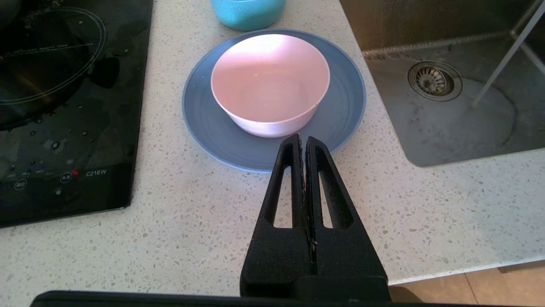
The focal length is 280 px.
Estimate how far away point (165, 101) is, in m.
0.333
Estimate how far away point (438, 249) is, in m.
0.251
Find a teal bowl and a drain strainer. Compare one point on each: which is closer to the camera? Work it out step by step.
Teal bowl: pixel (247, 15), depth ~ 34.1 cm
Drain strainer: pixel (434, 78), depth ~ 59.3 cm
Compare the depths: 34.1 < 59.3
Closer to the camera: teal bowl
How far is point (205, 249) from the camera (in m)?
0.263
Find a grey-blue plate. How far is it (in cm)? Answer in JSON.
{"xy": [247, 152], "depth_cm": 26.5}
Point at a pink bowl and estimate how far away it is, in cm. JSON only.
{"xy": [269, 81], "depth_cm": 30.3}
